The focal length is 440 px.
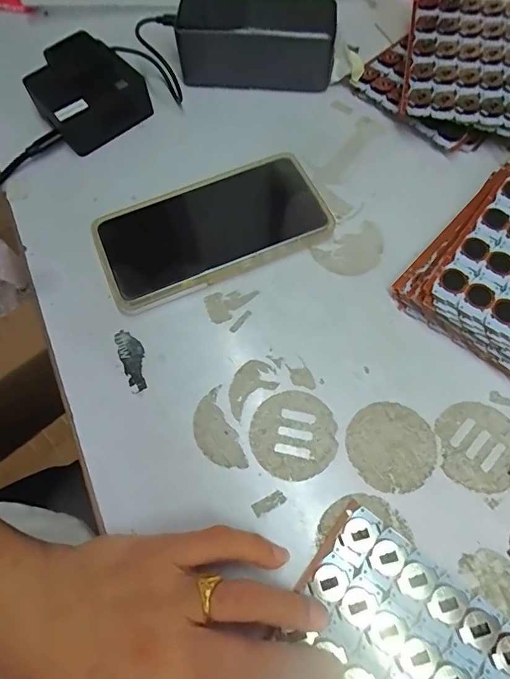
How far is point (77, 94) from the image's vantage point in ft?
1.139

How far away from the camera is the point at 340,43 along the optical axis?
1.250 ft

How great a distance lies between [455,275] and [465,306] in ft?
0.073

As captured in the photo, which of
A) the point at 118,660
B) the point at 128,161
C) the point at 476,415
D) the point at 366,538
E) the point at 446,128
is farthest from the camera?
the point at 128,161

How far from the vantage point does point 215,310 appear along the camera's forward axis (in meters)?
0.307

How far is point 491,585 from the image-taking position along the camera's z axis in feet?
0.785

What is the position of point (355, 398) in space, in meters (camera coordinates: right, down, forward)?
(0.065, 0.038, 0.282)

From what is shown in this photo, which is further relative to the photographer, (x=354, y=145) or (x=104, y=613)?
(x=354, y=145)

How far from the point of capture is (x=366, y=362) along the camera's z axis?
11.46 inches

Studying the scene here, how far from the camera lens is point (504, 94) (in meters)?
0.346

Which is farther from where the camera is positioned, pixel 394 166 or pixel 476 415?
pixel 394 166

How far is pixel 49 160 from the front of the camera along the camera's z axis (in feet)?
1.206

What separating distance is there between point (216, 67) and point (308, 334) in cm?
24.0

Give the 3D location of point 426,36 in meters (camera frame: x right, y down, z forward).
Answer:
(0.147, -0.260, 0.375)

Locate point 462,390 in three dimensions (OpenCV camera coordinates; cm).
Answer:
(13.5, 3.3, 28.3)

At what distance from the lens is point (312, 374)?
0.289 metres

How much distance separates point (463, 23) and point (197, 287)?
0.336 meters

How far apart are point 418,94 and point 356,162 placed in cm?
6.7

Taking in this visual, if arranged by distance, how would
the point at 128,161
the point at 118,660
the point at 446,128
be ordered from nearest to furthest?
the point at 118,660 → the point at 446,128 → the point at 128,161

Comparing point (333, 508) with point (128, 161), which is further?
point (128, 161)

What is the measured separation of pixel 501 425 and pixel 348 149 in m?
0.245

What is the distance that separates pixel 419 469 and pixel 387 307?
0.110 metres

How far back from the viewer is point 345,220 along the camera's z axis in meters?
0.336
